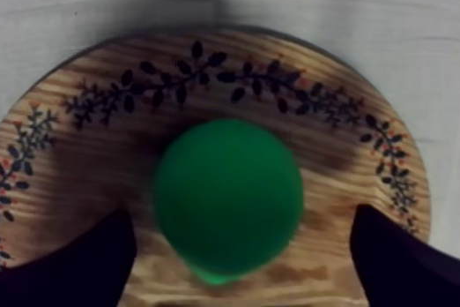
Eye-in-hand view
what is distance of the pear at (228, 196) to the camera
It's about 12.3 centimeters away.
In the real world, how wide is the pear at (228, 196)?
Looks like 6.1 centimeters.
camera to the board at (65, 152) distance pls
I'd say 14.4 centimeters.
